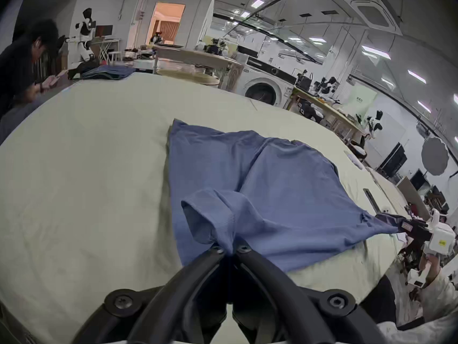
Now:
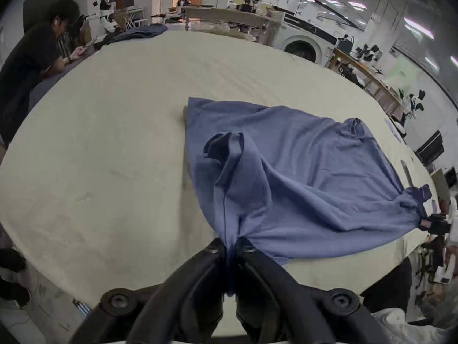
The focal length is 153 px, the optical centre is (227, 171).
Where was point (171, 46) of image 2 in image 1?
[134, 95]
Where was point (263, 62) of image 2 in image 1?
[223, 114]
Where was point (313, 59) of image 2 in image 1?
[273, 100]
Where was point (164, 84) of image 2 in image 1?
[123, 149]
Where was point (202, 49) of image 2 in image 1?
[164, 100]
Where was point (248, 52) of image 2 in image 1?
[210, 102]
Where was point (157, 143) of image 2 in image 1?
[118, 224]
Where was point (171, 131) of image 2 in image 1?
[131, 210]
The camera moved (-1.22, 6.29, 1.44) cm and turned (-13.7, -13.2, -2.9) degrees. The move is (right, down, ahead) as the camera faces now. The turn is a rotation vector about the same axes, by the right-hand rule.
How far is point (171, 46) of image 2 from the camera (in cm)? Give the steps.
In image 1: (134, 95)
Lens distortion: too large to triangulate
Estimated depth ≈ 41.7 cm
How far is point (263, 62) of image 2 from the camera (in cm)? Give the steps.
In image 1: (223, 114)
Lens distortion: too large to triangulate
Estimated depth ≈ 47.2 cm
